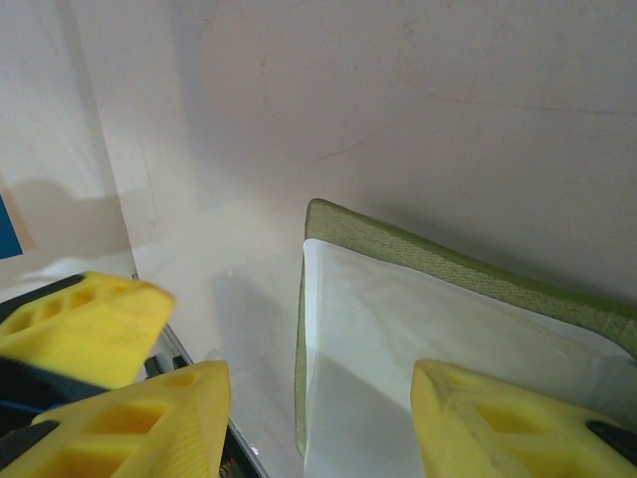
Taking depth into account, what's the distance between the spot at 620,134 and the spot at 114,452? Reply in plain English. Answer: 9.5cm or so.
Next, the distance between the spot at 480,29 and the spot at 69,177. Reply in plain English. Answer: They're about 57.8cm apart.
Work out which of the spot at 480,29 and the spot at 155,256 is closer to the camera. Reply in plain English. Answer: The spot at 480,29 is nearer.
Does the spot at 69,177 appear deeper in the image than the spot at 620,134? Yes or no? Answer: Yes.
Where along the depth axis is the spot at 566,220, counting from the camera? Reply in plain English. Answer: Its depth is about 7.4cm.
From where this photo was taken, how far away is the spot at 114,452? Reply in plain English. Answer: Its depth is about 6.0cm.
